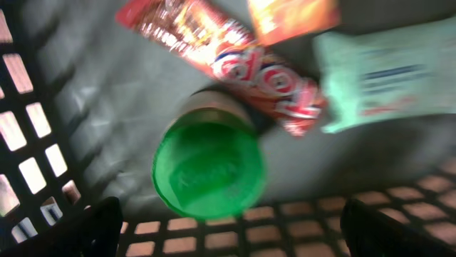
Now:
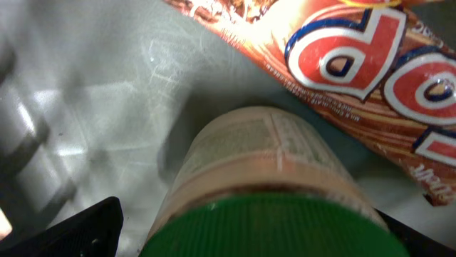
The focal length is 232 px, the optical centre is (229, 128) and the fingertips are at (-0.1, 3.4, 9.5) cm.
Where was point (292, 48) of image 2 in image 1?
[217, 63]
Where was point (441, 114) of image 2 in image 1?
[283, 91]
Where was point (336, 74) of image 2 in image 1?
[238, 74]
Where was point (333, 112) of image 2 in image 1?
[241, 93]
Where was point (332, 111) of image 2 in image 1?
[240, 92]
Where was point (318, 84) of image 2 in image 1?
[231, 79]
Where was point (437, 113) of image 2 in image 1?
[281, 90]
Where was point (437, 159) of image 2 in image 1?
[285, 112]
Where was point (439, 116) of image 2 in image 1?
[282, 92]
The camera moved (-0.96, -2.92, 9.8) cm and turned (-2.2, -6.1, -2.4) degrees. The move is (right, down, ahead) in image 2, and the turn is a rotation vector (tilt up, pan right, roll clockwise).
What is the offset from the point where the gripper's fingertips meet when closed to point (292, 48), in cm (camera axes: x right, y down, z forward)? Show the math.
Match in image 1: (217, 63)
Lens distortion: small
Without the rotation = (217, 63) rotated by (2.2, 6.1, 2.4) degrees = (245, 53)
Disparity in x = 245 - 292 = -47 px
Pixels from centre = 245 - 229 = 16 px
Depth = (focal length · move right - pixels from centre · move ahead) / disparity = (232 · (-0.96) - 16 · 9.8) / (-47) = (-222.72 - 156.8) / (-47) = -379.52 / (-47) = 8.1 cm
Right of the camera = (x - centre x) · depth / focal length = (292 - 229) · 8.1 / 232 = 2.2 cm
Down from the camera = (y - centre y) · depth / focal length = (48 - 128) · 8.1 / 232 = -2.8 cm
Offset = (right, down, depth) - fingertips = (2.2, -2.8, 8.1) - (-0.1, 3.4, 9.5) = (2.3, -6.2, -1.4) cm
Between the fingers? no
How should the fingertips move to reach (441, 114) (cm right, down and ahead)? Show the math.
Match in image 1: (283, 91)
Lens distortion: small
Without the rotation = (283, 91) rotated by (2.2, 6.1, 2.4) degrees = (312, 83)
Disparity in x = 312 - 441 = -129 px
Pixels from centre = 312 - 229 = 83 px
Depth = (focal length · move right - pixels from centre · move ahead) / disparity = (232 · (-0.96) - 83 · 9.8) / (-129) = (-222.72 - 813.4) / (-129) = -1036.12 / (-129) = 8.0 cm
Right of the camera = (x - centre x) · depth / focal length = (441 - 229) · 8.0 / 232 = 7.3 cm
Down from the camera = (y - centre y) · depth / focal length = (114 - 128) · 8.0 / 232 = -0.5 cm
Offset = (right, down, depth) - fingertips = (7.3, -0.5, 8.0) - (-0.1, 3.4, 9.5) = (7.4, -3.9, -1.5) cm
Between the fingers? no
